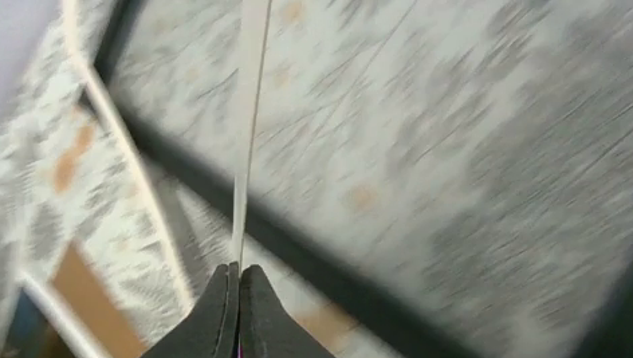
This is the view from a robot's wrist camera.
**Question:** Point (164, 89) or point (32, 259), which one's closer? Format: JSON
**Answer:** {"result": "point (164, 89)"}

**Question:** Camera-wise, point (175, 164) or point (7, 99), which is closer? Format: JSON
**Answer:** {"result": "point (175, 164)"}

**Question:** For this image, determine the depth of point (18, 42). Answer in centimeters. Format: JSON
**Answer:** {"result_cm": 58.4}

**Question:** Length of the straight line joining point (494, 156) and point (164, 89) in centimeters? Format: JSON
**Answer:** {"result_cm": 25.4}

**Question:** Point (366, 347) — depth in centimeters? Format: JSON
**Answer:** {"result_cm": 27.0}

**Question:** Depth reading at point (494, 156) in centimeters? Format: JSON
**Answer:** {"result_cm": 25.4}

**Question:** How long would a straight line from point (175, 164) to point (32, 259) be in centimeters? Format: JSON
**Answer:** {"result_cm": 21.3}

